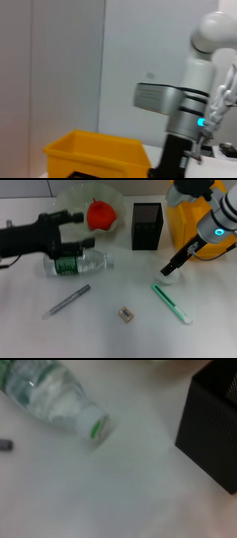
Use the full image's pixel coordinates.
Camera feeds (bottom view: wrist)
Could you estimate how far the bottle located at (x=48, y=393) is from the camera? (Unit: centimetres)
I'd estimate 24.9 centimetres.
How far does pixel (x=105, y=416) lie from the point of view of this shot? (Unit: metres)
Roughly 0.246 metres.
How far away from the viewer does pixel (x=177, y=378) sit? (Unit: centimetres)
Pixel (x=177, y=378) sits about 28.9 centimetres away.
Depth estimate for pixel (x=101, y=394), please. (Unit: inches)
The camera is 11.5 inches from pixel (x=101, y=394).
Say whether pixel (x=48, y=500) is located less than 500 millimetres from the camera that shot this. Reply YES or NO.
YES
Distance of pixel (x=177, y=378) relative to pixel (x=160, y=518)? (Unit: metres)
0.148 metres or so.
